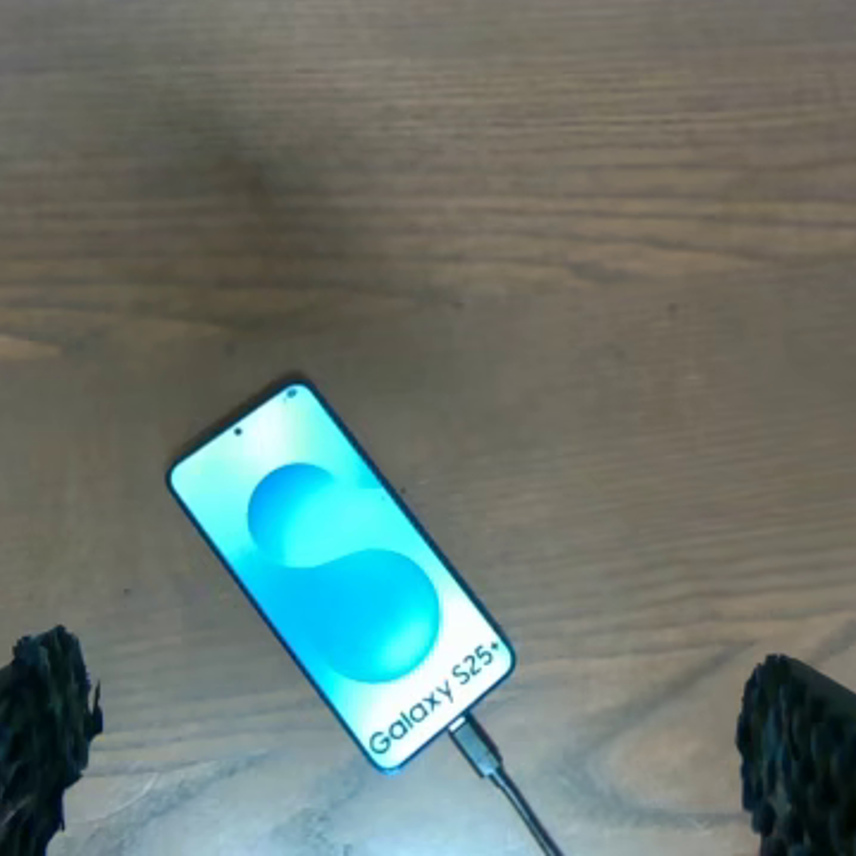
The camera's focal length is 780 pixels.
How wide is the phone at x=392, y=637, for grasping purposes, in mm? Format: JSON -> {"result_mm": 74}
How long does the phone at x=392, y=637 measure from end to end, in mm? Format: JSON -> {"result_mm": 157}
